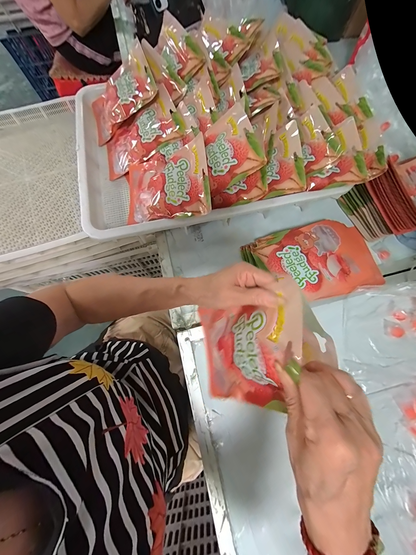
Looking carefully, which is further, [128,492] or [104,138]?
[104,138]

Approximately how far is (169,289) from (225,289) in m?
0.081

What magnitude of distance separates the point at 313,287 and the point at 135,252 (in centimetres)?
55.9

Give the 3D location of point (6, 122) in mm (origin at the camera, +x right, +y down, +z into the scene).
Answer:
(-687, -527, 669)

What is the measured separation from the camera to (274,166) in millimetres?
417

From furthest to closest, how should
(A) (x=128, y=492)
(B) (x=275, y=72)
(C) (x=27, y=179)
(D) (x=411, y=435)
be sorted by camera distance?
(C) (x=27, y=179) > (B) (x=275, y=72) > (D) (x=411, y=435) > (A) (x=128, y=492)

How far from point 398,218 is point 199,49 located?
0.576 m

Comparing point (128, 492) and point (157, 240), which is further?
point (157, 240)

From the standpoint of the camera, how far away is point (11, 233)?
57.5 cm

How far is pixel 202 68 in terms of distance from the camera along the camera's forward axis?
0.462 m

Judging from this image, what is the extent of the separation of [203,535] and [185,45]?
1.358 meters

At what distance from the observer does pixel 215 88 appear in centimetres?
46.4

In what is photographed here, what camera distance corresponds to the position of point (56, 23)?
742 mm

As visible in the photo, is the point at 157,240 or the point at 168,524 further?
the point at 168,524

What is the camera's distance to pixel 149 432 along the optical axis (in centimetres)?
28.2

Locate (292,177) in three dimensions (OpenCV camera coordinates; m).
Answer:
(0.173, -0.203, 0.400)

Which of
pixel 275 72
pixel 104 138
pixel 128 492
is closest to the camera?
pixel 128 492

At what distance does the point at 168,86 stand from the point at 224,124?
219mm

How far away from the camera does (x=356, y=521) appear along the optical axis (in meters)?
0.131

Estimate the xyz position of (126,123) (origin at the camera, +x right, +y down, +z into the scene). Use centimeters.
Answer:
(-21.4, -40.2, 51.2)

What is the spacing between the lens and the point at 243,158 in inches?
14.96

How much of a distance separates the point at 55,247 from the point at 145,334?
1.189 ft

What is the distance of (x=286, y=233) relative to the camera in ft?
1.496
